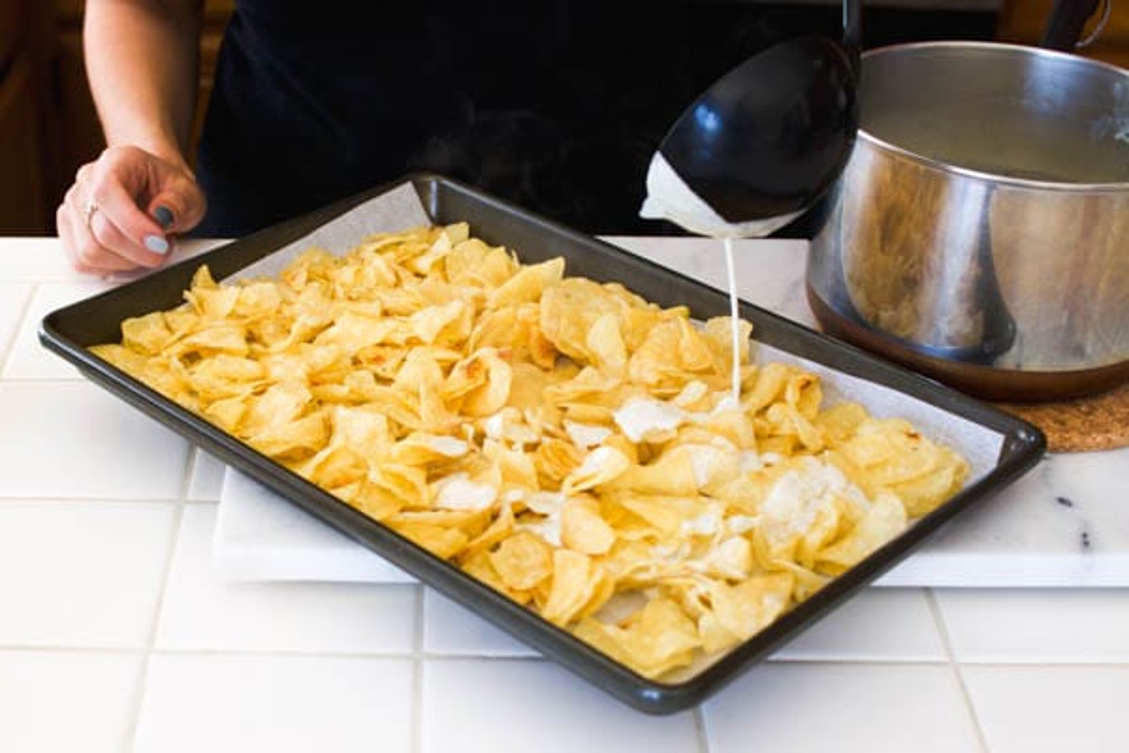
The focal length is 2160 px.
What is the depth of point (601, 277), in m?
1.284
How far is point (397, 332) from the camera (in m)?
1.205
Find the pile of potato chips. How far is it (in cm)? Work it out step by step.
Position in the image: (546, 435)
Endpoints: (125, 322), (885, 541)
Apparent size = sqrt((885 - 125)**2 + (541 - 322)**2) = 791 px
Real size ~ 40.9 cm
Distance = focal length * real size / apparent size = 2160 * 40.9 / 791 = 111.7 cm
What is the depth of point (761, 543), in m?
1.045
